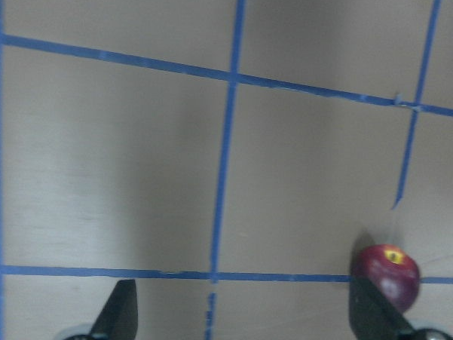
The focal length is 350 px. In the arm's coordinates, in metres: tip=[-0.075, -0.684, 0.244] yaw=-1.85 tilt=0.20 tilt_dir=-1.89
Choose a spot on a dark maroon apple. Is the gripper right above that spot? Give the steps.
Dark maroon apple: pixel (390, 268)
Going straight down, the gripper lands at: (182, 185)
Error right in the image ≈ 0.247 m
Error up in the image ≈ -0.111 m
Image right, in the arm's axes = (cos(yaw), sin(yaw)) = (cos(-1.85), sin(-1.85)) = (-0.276, -0.961)
Image up, in the arm's axes = (-sin(yaw), cos(yaw)) = (0.961, -0.276)
Move = error right × image right + error up × image up = 0.247 × (-0.276, -0.961) + (-0.111) × (0.961, -0.276) = (-0.175, -0.207) m
New position = tip + move = (-0.075, -0.684) + (-0.175, -0.207) = (-0.250, -0.891) m
Length of the move = √((-0.175)² + (-0.207)²) = 0.271 m
Lined up (within 0.02 m)? 0.271 ≥ 0.02, so no
